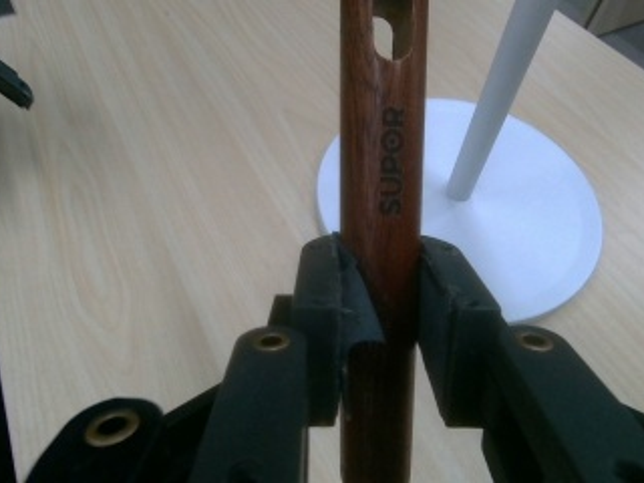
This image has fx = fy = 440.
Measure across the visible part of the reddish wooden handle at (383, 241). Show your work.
Physical size ≈ 1.6 cm
Endpoints: (345, 241), (419, 241)
Size in the image = 419 - 345 = 74 px
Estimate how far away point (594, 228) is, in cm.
31.5
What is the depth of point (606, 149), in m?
0.376
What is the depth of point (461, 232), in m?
0.306
